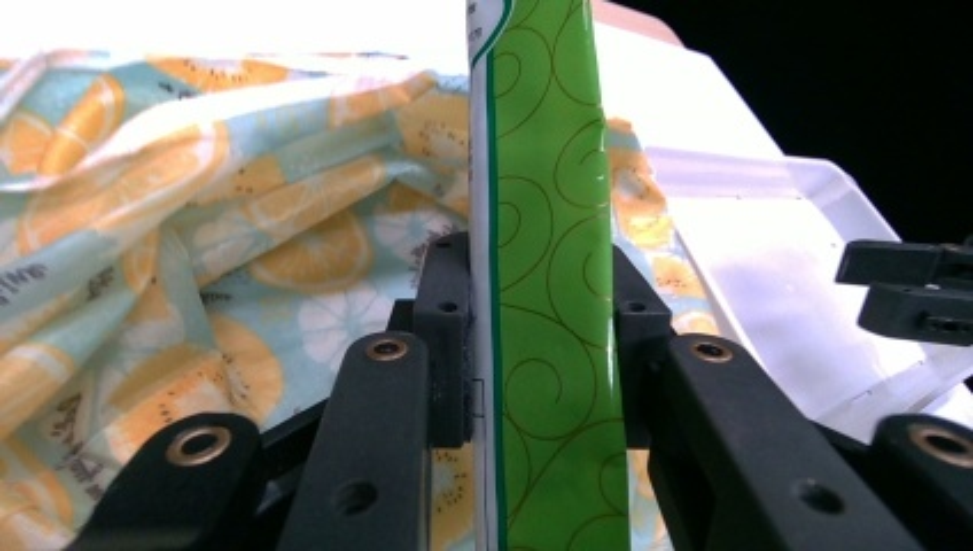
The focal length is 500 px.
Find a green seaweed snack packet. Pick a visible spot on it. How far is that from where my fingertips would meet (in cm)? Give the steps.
Where the fingertips would meet: at (529, 308), depth ≈ 11.4 cm
Green seaweed snack packet: at (551, 435), depth ≈ 7.7 cm
Forward = object depth - fingertip depth = 7.7 - 11.4 = -3.7 cm
Right of the fingertips ≈ 0.1 cm
Down from the fingertips ≈ 1.7 cm
Total distance = √(forward² + right² + down²) = √((-3.7)² + 0.1² + 1.7²) = 4.1 cm
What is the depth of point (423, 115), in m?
0.19
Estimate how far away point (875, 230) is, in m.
0.46
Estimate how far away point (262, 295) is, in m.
0.18
